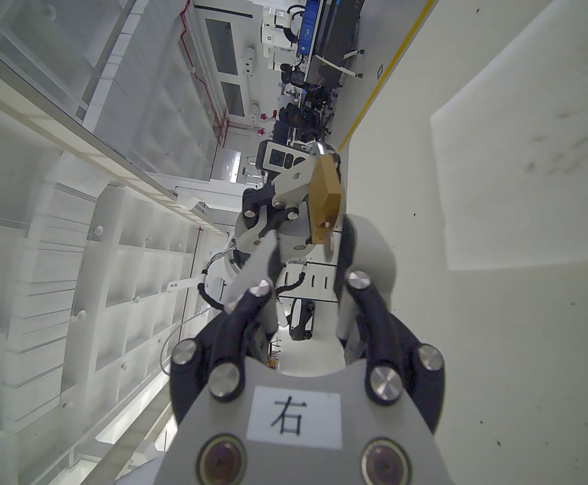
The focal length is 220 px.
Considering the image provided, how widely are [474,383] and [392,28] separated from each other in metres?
2.746

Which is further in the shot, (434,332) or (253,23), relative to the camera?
(253,23)

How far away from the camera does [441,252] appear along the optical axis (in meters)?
0.249

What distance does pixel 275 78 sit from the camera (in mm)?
4902

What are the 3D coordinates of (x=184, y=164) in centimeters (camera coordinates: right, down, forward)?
(-251.7, -152.0, 493.2)

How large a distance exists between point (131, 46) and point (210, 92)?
264.0 cm

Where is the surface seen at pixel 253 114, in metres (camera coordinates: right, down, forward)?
(-1.092, -3.105, 5.765)

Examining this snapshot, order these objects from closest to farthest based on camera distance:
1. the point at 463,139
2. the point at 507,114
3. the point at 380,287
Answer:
the point at 380,287 < the point at 507,114 < the point at 463,139

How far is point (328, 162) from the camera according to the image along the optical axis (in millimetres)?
130

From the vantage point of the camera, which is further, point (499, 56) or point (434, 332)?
point (434, 332)

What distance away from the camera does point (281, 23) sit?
303.2 centimetres

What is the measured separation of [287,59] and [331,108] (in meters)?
1.125

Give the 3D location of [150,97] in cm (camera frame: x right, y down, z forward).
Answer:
(-231.0, -213.8, 336.6)

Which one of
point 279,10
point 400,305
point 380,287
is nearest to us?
point 380,287

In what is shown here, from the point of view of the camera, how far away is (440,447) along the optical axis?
0.694ft

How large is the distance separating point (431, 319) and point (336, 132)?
3803 millimetres

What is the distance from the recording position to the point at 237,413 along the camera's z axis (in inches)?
2.06

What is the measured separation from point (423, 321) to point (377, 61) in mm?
2779

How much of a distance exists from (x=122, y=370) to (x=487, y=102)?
5.439m

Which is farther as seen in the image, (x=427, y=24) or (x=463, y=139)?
(x=427, y=24)

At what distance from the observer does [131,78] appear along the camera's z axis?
292.1cm

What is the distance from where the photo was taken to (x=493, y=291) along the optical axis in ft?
0.601

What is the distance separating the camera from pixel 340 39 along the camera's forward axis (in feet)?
7.883
